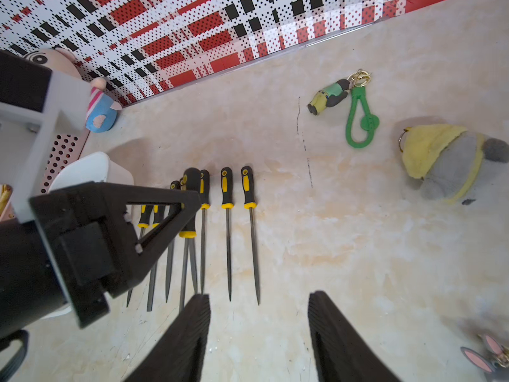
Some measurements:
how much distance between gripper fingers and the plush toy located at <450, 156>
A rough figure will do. 0.21 meters
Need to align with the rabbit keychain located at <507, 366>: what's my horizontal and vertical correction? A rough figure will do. right by 0.19 meters; down by 0.09 meters
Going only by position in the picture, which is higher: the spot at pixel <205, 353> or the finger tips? the finger tips
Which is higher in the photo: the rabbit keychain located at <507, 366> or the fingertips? the fingertips
